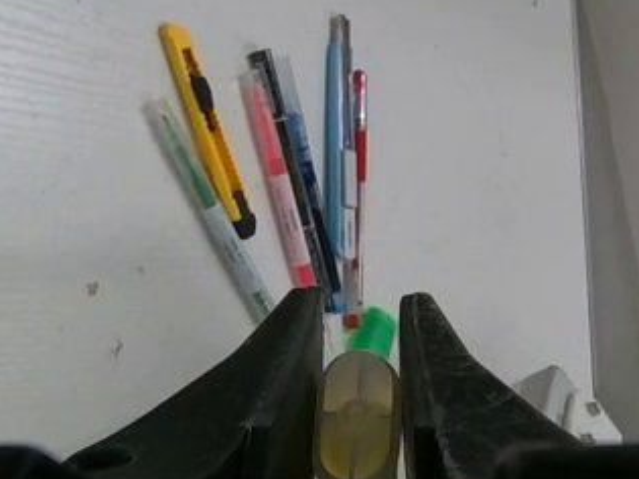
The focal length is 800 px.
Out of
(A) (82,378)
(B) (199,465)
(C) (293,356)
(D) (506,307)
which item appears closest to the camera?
(B) (199,465)

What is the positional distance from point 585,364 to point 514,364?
0.17m

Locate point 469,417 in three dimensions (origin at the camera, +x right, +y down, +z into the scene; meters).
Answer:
(0.016, 0.019, 0.086)

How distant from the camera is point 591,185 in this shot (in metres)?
0.83

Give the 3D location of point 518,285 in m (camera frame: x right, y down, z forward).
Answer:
(0.163, 0.037, 0.639)

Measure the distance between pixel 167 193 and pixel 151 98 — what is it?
4.2cm

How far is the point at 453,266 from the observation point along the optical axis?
0.56 meters

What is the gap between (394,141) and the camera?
0.50m

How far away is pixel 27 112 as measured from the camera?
304 mm

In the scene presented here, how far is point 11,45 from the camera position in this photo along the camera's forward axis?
0.30 meters

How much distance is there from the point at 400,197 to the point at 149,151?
0.20 metres

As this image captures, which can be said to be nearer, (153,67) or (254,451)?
(254,451)

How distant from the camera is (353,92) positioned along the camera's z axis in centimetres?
46.2

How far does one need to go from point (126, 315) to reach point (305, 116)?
15.6cm

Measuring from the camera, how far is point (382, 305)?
48.1cm

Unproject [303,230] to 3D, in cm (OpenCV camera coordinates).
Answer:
(-0.8, -0.5, 41.3)

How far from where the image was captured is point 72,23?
1.052ft

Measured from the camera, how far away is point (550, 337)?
68.7 cm

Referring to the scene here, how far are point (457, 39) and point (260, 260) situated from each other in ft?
0.91

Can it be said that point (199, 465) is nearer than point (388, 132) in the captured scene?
Yes

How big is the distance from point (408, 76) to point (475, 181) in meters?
0.11

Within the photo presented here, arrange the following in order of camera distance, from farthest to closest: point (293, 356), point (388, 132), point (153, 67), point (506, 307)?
point (506, 307)
point (388, 132)
point (153, 67)
point (293, 356)
